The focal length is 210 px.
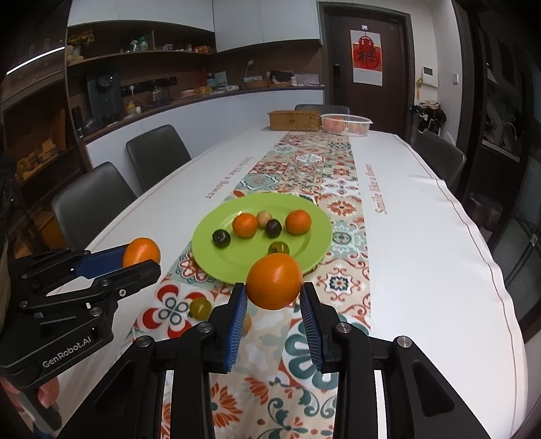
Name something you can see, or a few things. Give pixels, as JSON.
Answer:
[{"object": "small yellowish fruit", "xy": [246, 323]}]

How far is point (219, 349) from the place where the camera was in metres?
0.071

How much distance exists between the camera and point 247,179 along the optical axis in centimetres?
52.7

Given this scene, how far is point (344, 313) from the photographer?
8.76 inches

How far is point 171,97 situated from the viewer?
1467 millimetres

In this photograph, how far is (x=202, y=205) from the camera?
442 mm

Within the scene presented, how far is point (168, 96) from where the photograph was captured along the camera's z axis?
4.328 ft

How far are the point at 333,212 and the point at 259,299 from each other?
0.982ft

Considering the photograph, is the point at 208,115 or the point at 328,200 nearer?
the point at 328,200

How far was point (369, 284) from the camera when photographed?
0.817ft

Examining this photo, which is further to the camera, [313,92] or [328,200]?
[313,92]

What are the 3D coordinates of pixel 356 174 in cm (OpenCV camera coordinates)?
(22.0, -15.4, 51.0)

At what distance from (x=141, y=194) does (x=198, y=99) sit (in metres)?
0.903

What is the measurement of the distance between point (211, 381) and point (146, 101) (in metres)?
1.889

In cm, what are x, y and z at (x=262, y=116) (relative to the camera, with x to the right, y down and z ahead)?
(-10.9, -115.5, 184.7)

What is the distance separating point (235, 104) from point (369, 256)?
210.2 centimetres

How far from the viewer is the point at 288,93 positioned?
1.649m

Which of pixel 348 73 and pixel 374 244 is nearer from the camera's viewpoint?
pixel 374 244
